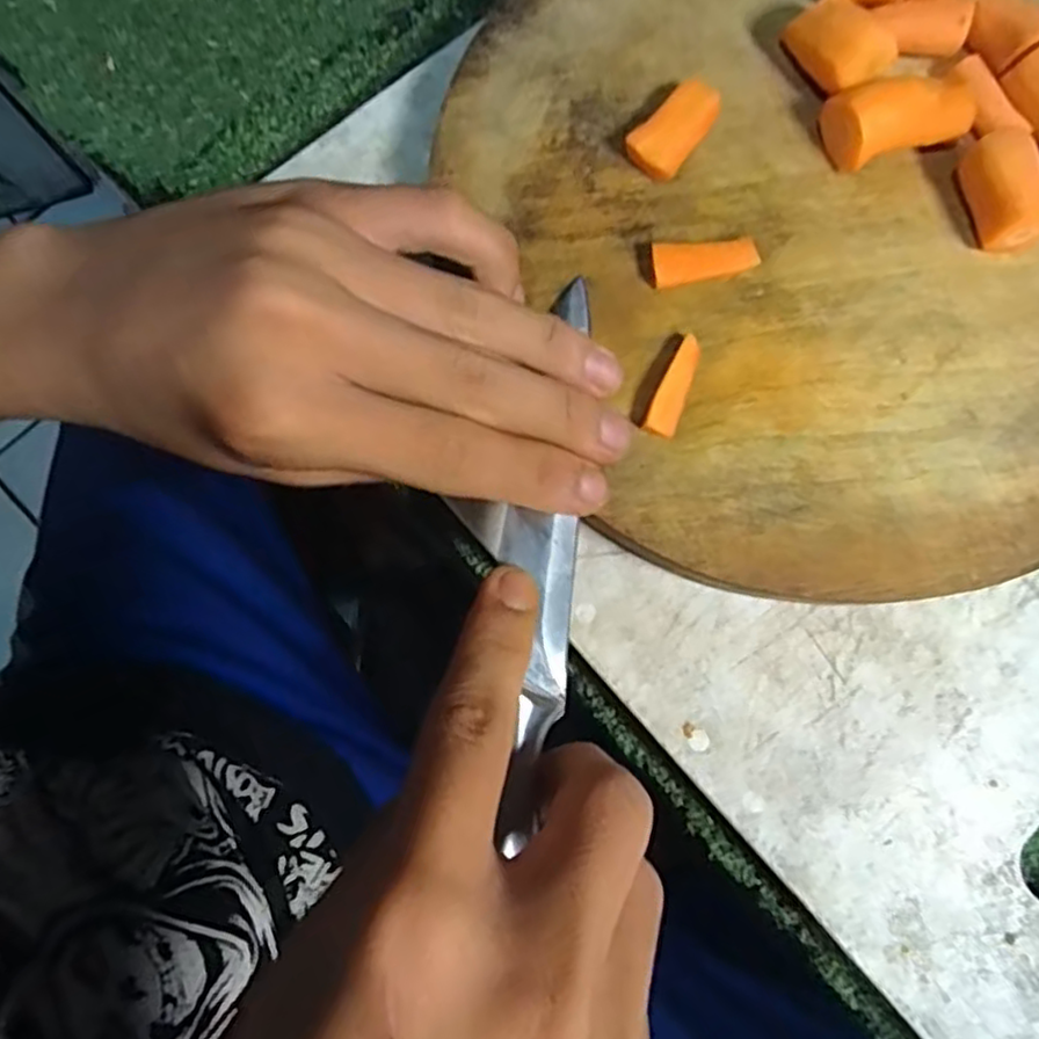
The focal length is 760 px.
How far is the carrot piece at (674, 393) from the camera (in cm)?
21.1
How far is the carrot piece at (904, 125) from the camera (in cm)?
22.2
